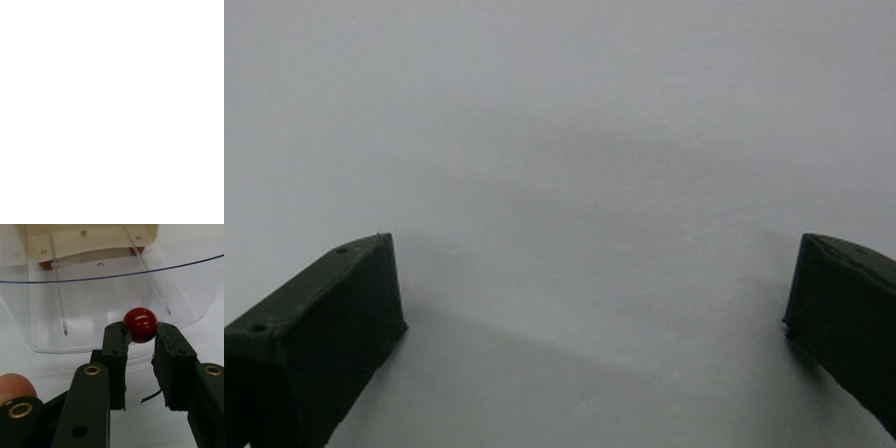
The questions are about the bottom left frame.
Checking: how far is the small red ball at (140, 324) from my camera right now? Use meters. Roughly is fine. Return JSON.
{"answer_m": 0.10}
